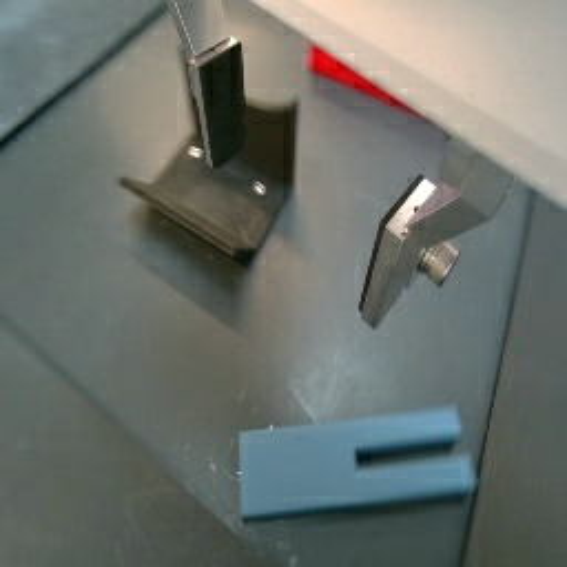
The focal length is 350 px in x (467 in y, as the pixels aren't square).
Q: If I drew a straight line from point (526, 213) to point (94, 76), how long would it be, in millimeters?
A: 494
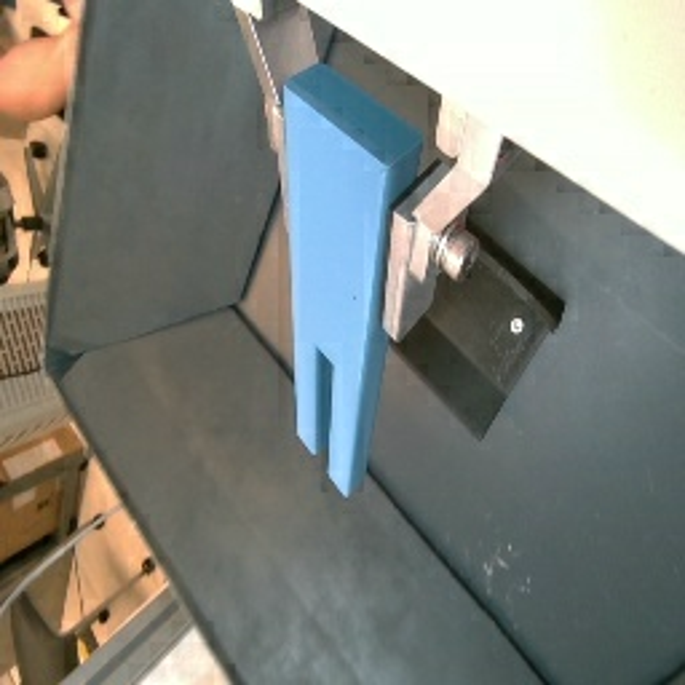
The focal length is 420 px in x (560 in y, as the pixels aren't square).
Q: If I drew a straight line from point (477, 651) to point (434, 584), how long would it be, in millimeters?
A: 59
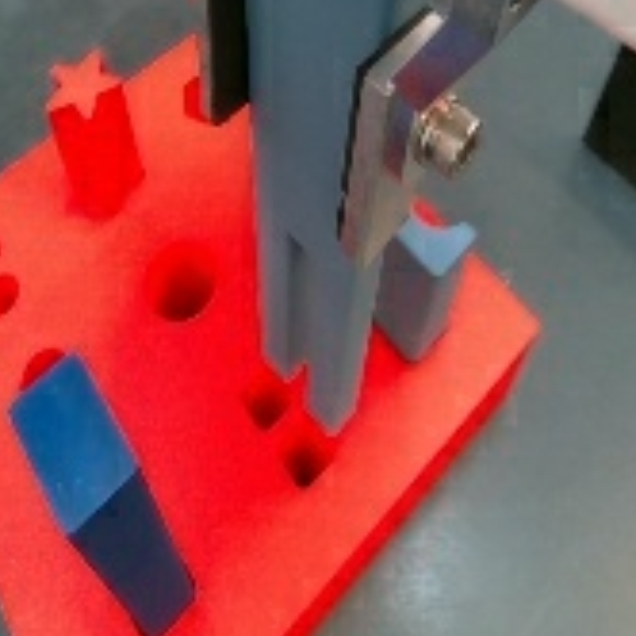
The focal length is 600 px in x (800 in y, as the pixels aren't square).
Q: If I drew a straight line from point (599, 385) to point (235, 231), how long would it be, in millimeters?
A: 196
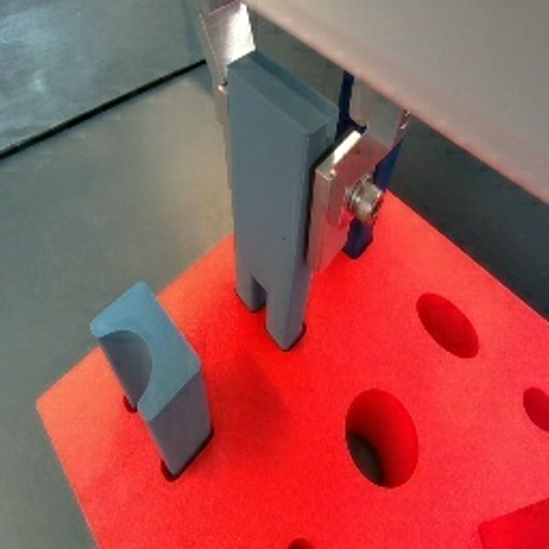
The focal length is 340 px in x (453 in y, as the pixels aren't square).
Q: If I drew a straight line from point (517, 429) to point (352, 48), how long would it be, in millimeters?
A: 171
